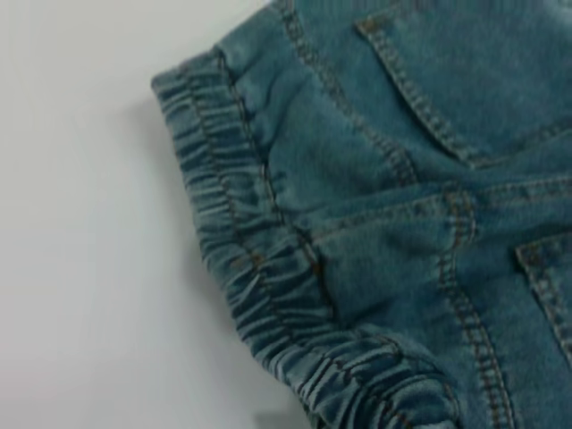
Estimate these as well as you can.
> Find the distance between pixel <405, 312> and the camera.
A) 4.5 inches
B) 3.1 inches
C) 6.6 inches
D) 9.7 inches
D
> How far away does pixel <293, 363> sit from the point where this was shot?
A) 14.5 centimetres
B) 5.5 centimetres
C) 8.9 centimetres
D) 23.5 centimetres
D
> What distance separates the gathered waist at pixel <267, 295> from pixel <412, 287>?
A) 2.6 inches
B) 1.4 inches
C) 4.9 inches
A
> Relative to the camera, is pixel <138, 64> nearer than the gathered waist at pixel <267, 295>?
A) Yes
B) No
B
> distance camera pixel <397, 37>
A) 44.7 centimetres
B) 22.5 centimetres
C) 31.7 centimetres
C
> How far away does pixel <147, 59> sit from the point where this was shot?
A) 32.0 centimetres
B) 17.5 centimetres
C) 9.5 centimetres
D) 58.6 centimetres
A
